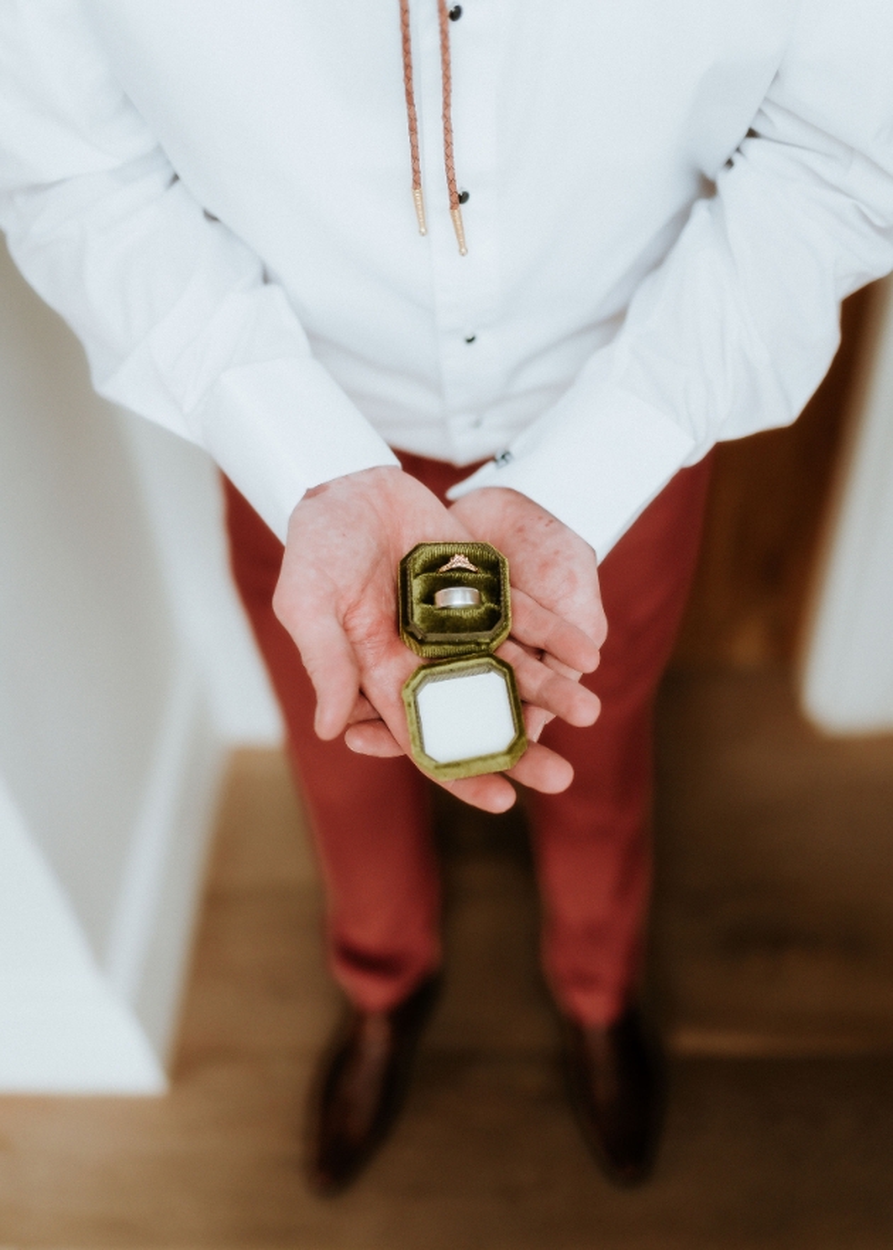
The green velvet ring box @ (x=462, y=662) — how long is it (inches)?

Maybe 4.7 in.

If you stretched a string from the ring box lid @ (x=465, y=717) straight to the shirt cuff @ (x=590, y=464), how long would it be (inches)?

Somewhere around 5.7 in.

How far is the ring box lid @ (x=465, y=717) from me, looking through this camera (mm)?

About 706 mm from the camera.

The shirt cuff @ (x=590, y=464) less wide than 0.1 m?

yes

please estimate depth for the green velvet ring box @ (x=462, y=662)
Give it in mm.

I'd estimate 715 mm.

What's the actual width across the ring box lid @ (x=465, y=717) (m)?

About 0.058 m, judging by the image.

